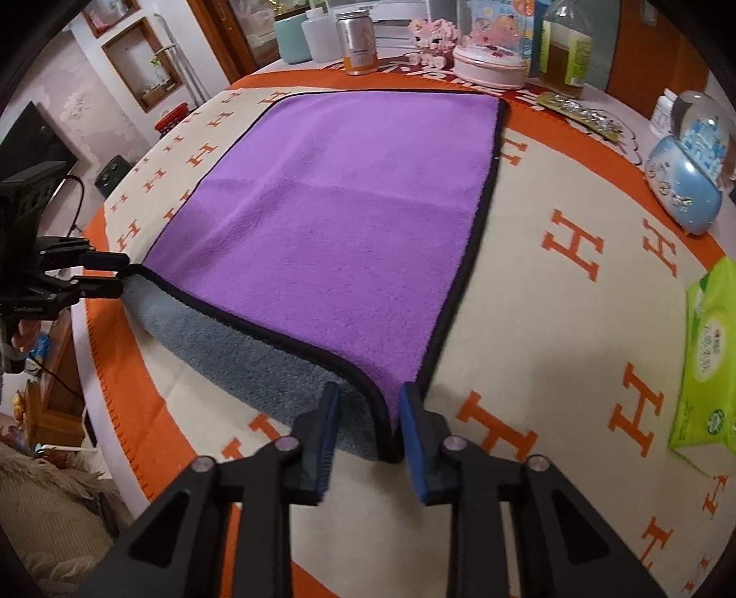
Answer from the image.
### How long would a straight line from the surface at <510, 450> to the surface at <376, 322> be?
10.1 centimeters or so.

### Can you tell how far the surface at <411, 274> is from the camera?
Estimated at 16.1 centimeters.

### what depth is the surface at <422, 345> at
The depth is 14.5 centimeters.

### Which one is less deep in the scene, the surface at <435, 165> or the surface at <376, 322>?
Pretty sure it's the surface at <376, 322>.

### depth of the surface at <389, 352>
About 14.6 centimeters.

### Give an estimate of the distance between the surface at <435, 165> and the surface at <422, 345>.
About 14.2 centimeters apart.

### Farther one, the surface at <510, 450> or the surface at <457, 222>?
The surface at <457, 222>, I'd say.

